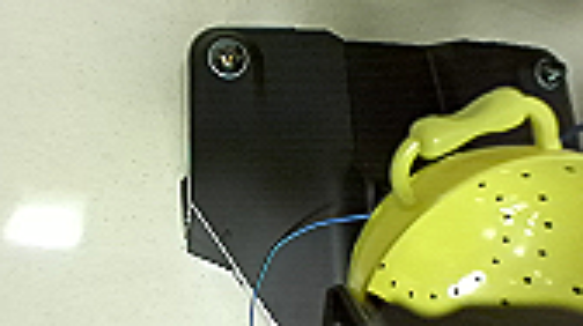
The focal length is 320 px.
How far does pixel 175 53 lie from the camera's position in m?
0.707

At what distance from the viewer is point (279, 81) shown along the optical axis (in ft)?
1.486

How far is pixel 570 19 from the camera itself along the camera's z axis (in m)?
0.934

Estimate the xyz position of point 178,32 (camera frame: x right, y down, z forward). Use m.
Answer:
(-0.254, -0.295, 0.711)

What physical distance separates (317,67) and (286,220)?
0.744ft

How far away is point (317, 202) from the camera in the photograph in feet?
1.407

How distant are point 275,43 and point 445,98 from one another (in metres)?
0.305

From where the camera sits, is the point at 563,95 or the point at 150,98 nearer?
the point at 563,95

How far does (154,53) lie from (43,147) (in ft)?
0.997

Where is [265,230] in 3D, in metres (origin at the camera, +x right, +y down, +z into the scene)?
(-0.034, 0.089, 0.417)

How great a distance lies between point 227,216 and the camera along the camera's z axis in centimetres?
41.5

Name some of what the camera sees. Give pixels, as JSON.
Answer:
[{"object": "yellow-green perforated plastic bowl", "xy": [487, 234]}]

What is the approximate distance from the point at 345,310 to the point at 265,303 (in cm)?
31.8

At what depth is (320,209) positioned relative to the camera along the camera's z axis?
42.7 centimetres

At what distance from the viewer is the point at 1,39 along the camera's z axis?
658mm

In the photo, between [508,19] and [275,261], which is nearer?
[275,261]

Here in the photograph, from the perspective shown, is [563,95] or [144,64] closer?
[563,95]

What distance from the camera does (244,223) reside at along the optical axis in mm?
415
